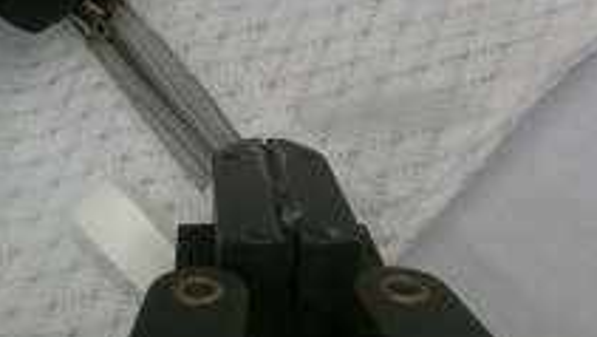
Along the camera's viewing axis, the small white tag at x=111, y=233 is 10 centimeters out.
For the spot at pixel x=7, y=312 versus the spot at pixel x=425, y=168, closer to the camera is the spot at pixel x=7, y=312.
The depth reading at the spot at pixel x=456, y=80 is 13 centimeters.
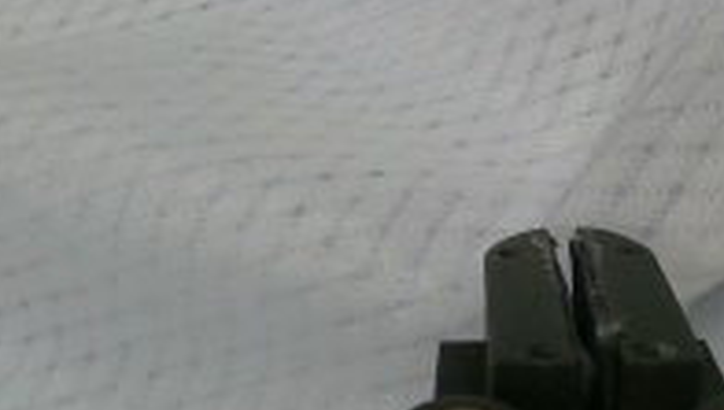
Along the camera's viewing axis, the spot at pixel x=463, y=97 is 13 centimeters out.
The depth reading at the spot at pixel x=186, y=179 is 13 centimeters.
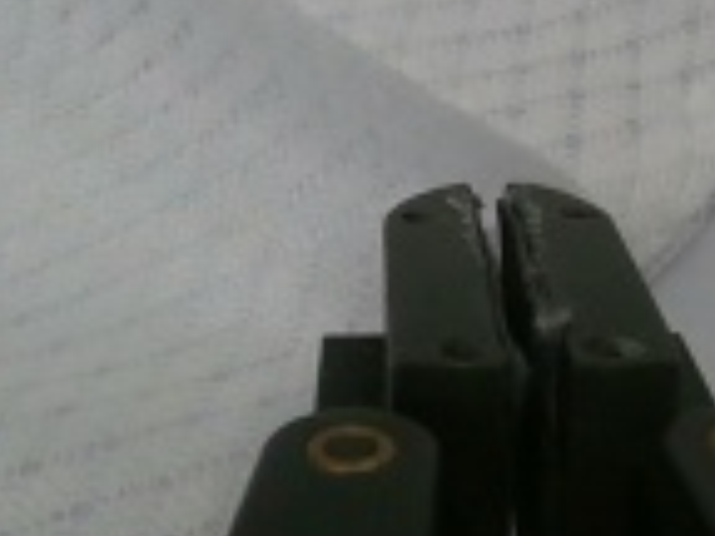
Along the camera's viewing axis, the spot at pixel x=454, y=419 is 7 centimeters out.
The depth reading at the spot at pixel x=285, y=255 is 11 centimeters.
